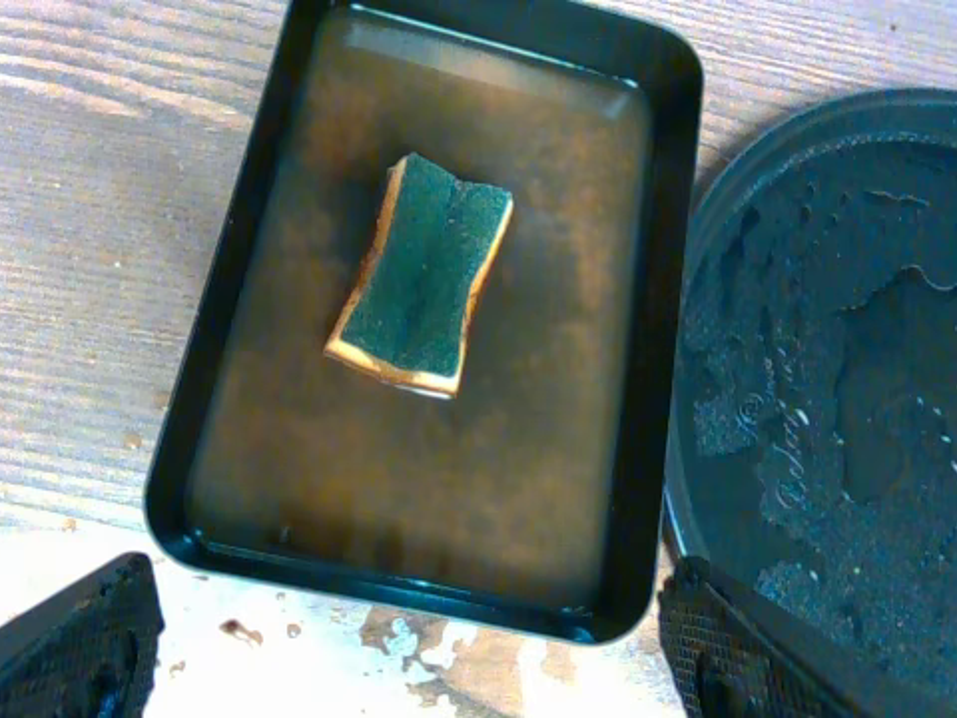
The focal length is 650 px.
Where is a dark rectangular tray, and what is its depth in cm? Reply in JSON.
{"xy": [467, 507], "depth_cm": 27.2}
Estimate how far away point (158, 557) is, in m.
0.253
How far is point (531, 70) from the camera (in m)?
0.323
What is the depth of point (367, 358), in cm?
25.5
